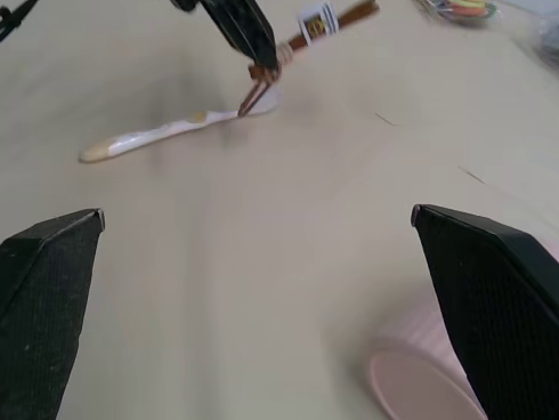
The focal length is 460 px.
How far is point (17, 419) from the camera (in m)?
0.061
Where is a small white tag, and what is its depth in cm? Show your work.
Position in the image: (317, 21)
Opposite edges: (301, 29), (335, 14)
Apparent size = √((335 − 301)² + (29 − 14)²) = 37 px
Real size ≈ 2.8 cm
Depth = focal length × real size ÷ apparent size = 460 × 2.8 ÷ 37 = 34.8 cm
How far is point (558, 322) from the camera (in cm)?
5.9
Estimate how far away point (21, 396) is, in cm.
6.2
